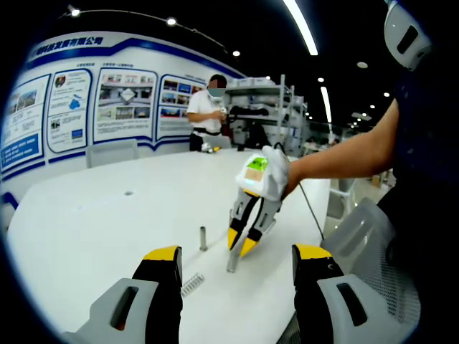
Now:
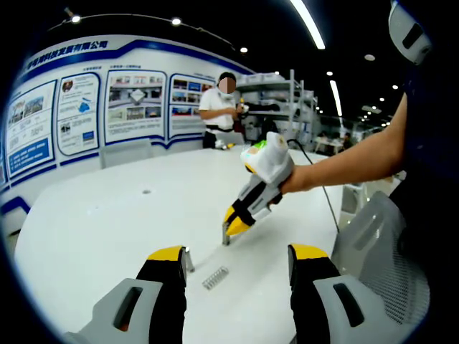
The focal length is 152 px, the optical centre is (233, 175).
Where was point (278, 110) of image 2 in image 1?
[267, 114]
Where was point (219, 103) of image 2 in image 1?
[208, 106]
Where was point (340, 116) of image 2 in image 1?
[329, 122]
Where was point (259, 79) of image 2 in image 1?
[249, 83]
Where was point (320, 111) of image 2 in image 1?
[310, 117]
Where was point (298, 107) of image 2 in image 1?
[287, 113]
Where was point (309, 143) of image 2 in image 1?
[297, 149]
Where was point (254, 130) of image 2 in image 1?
[242, 134]
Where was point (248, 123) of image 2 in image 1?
[236, 127]
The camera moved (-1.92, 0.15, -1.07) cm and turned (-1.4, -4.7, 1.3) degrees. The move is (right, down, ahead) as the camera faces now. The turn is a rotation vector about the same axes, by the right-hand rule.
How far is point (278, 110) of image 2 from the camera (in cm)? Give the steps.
Match in image 1: (267, 114)
Lens distortion: too large to triangulate
Depth ≈ 228.1 cm
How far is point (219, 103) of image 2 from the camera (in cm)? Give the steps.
Match in image 1: (208, 106)
Lens distortion: too large to triangulate
Depth ≈ 161.4 cm
